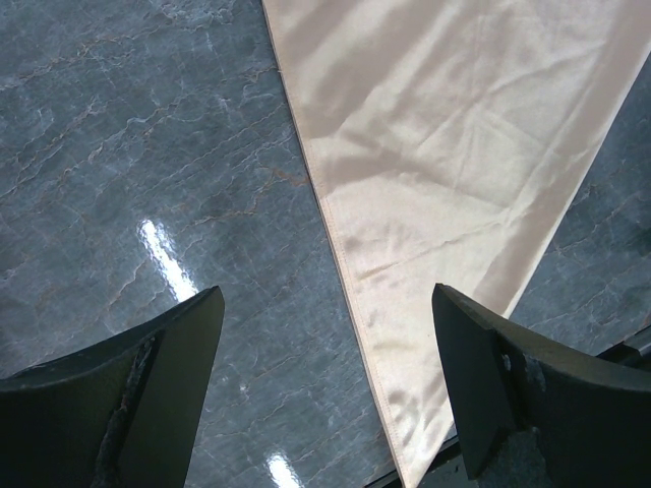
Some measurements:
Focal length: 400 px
With respect to the gripper tips, the lateral displacement of the cloth @ (x=453, y=119) is 10.6 centimetres right.
The cloth @ (x=453, y=119) lies ahead of the gripper tips, along the gripper axis, by 21.7 centimetres.
